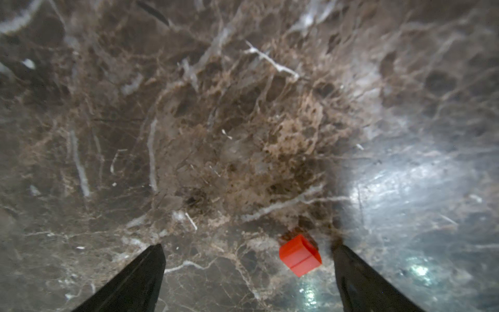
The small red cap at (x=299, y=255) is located 2.7 cm from the end effector's fingertips.
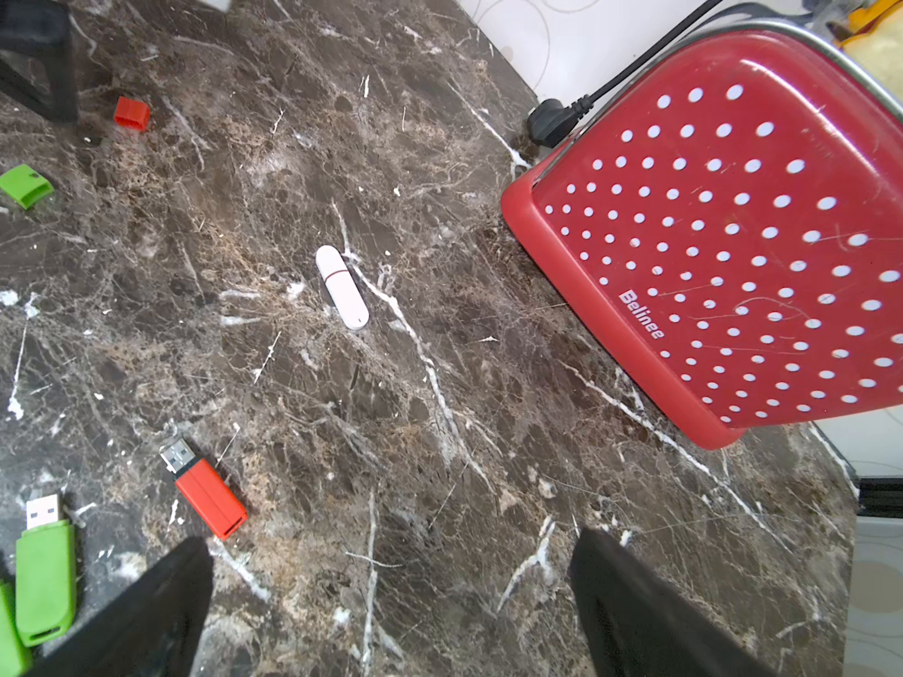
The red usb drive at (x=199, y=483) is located 14.6 cm from the end effector's fingertips.
